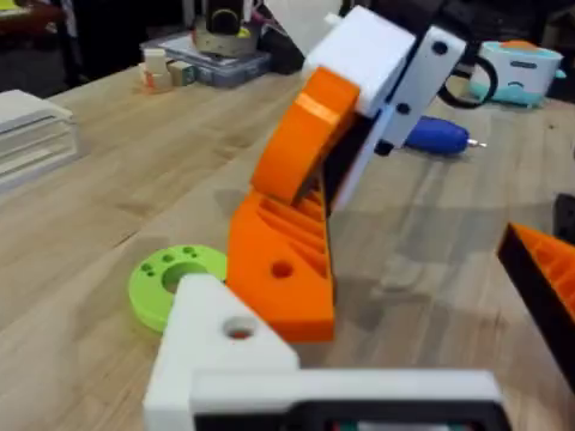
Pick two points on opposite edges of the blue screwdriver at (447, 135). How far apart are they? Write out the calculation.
Physical size ≈ 4.4 cm
Opposite edges: (443, 154), (451, 122)
Size in pixels = sqrt((451 - 443)^2 + (154 - 122)^2) = 33 px
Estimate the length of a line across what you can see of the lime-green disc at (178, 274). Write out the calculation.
Physical size ≈ 8.4 cm
Opposite edges: (135, 310), (210, 248)
Size in pixels = sqrt((210 - 135)^2 + (310 - 248)^2) = 97 px
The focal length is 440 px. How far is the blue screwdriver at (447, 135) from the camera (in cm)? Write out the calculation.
Depth = focal length * physical size / size in pixels = 440 * 4.4 / 33 = 58.7 cm
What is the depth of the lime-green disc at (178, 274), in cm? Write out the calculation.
Depth = focal length * physical size / size in pixels = 440 * 8.4 / 97 = 38.1 cm
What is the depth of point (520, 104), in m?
0.797
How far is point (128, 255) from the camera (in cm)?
39.9
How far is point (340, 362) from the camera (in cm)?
33.0
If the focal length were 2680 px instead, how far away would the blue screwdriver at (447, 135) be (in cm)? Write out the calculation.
Depth = focal length * physical size / size in pixels = 2680 * 4.4 / 33 = 357.3 cm
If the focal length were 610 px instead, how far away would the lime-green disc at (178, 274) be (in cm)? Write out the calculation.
Depth = focal length * physical size / size in pixels = 610 * 8.4 / 97 = 52.8 cm
